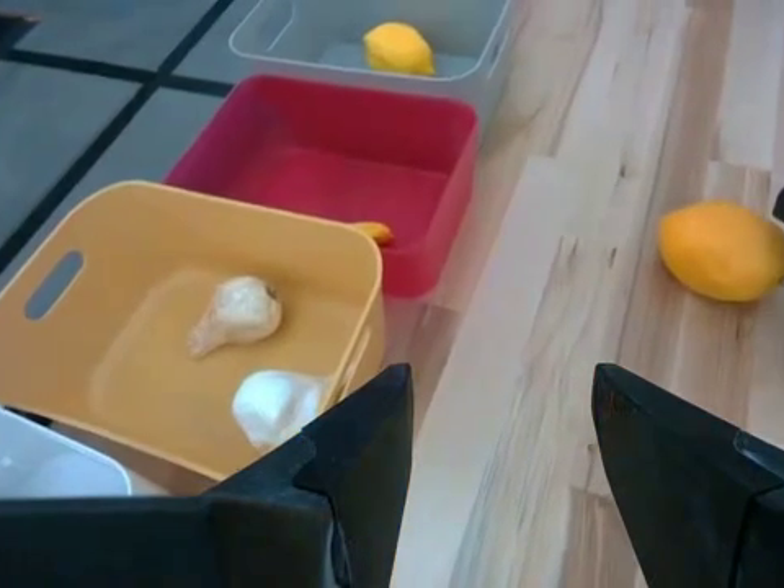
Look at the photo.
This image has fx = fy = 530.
how far do the fingers have to go forward to get to the lemon
Options: 370 mm | 168 mm | 35 mm | 77 mm
370 mm

Right or left: which way to slide the gripper toward the lemon?
Options: right | left
left

From the tips of the fingers, how far forward along the approach axis is the orange basket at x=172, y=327?
Options: 98 mm | 64 mm | 233 mm | 151 mm
233 mm

Quick one: is the orange basket leftward of the tool tip?
Options: No | Yes
Yes

Give the up/down error between the gripper's forward axis and the lemon, measured in the wrist camera view.
Options: up: 102 mm | down: 102 mm
up: 102 mm

